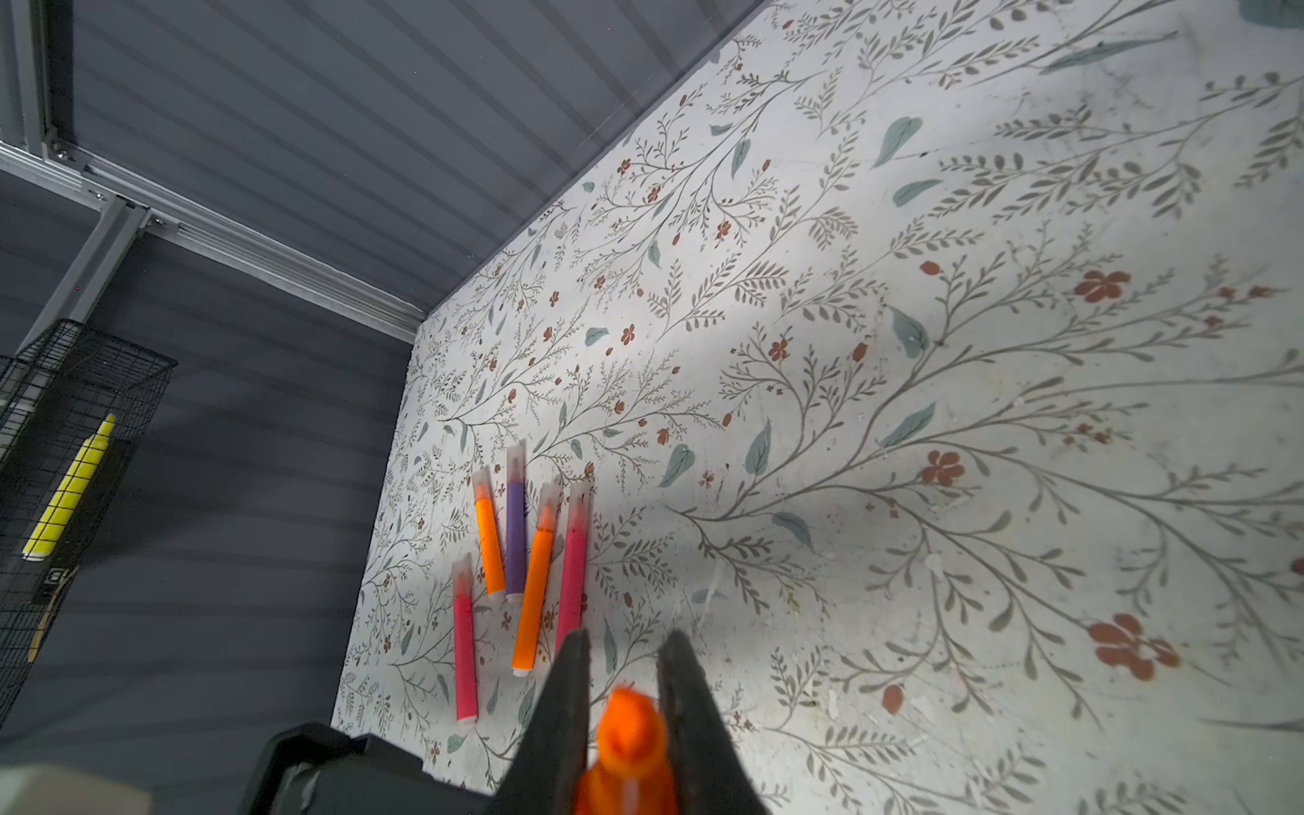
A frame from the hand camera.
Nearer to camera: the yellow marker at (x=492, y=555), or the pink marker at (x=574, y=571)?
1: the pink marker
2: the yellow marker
1
